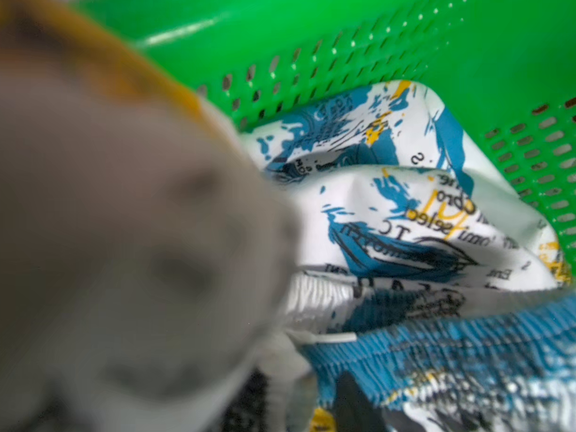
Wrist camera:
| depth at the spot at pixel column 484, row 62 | 15cm. |
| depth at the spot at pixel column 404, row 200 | 11cm. |
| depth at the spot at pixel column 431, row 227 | 11cm. |
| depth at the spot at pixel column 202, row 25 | 7cm. |
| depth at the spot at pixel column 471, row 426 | 9cm. |
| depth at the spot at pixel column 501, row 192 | 17cm. |
